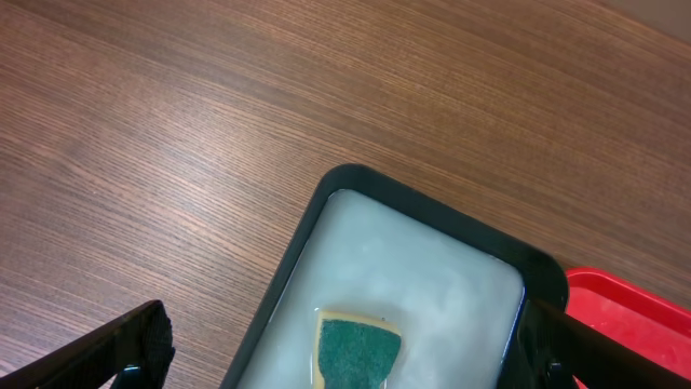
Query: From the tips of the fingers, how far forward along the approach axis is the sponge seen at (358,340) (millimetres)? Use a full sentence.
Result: Along where the gripper points, the separation between its tips and the sponge seen at (358,340) is 89 millimetres.
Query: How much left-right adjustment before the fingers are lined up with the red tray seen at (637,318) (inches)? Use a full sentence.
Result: Laterally, the red tray seen at (637,318) lies away from the gripper tips by 9.2 inches right.
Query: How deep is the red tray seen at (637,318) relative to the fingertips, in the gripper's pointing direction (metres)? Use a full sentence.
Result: Counting only the direction the gripper points, the red tray seen at (637,318) is ahead of the jaw tips by 0.136 metres.
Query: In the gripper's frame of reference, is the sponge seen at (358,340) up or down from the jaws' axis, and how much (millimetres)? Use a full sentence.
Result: For the arm to point straight at the sponge seen at (358,340), its up/down shift in the tool frame is 109 millimetres down.
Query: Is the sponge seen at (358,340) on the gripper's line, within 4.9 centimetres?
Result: No.
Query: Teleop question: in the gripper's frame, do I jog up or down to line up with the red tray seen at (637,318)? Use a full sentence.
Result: To aim directly at the red tray seen at (637,318), the end effector must shift, in its own frame, down.
